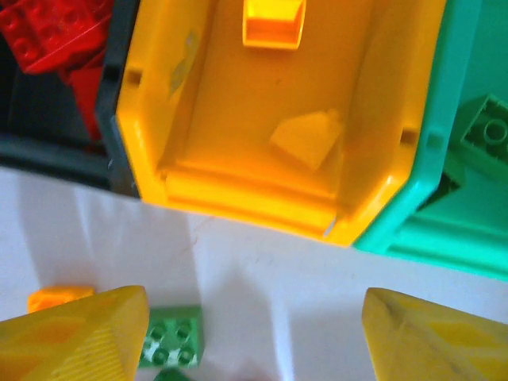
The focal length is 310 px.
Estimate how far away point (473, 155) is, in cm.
18.0
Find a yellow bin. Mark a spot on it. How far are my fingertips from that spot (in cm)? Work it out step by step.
Where the fingertips would meet: pixel (256, 302), depth ≈ 9.4 cm
Yellow bin: pixel (210, 107), depth ≈ 19.9 cm
Ahead = object depth − fingertip depth = 19.9 − 9.4 = 10.5 cm
Right of the fingertips ≈ -2.8 cm
Down from the fingertips ≈ -8.6 cm
Distance = √(ahead² + right² + down²) = √(10.5² + (-2.8)² + (-8.6)²) = 13.9 cm
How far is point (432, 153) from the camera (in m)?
0.123
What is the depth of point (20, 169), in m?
0.177
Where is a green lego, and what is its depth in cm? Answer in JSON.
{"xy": [173, 340], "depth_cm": 19.1}
